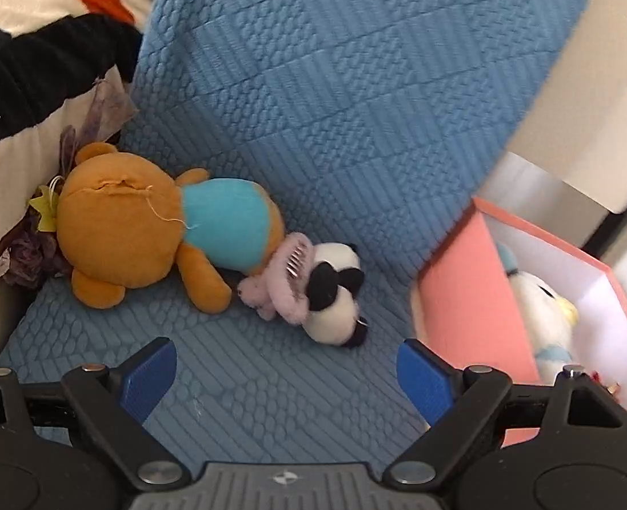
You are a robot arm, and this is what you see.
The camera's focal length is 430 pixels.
Tell me which of the spot at pixel (176, 336) and the spot at pixel (151, 452) is more distant from the lens. spot at pixel (176, 336)
How far into the scene is the bear located at (151, 235), counting from the camera? Measure in inches. Number only. If it isn't there, say "n/a". 13
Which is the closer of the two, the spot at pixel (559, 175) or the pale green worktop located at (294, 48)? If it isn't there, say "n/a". n/a
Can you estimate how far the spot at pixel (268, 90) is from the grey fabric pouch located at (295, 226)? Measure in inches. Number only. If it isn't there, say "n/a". n/a
Camera-to-spot at pixel (211, 203) range? Measure in inches. Number only. 14
